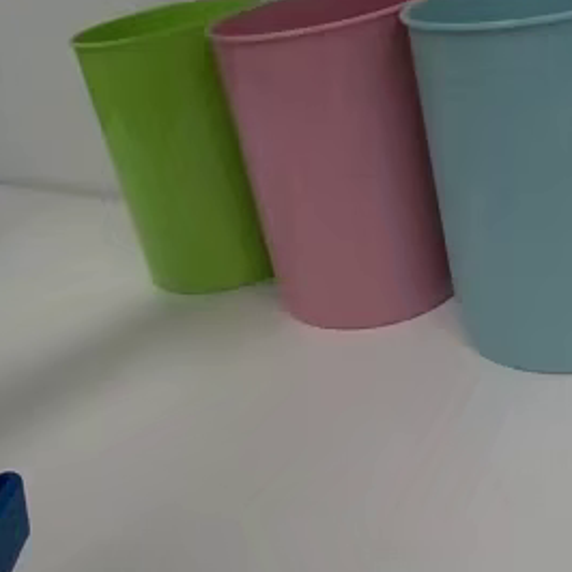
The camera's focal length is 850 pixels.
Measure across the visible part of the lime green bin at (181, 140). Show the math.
Actual size ~ 23.6 cm
Edge pixels: (164, 7), (211, 293)
Size in pixels = sqrt((211 - 164)**2 + (293 - 7)**2) = 290 px
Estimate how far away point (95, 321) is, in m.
0.66
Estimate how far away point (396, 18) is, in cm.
47.2
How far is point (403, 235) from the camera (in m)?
0.55
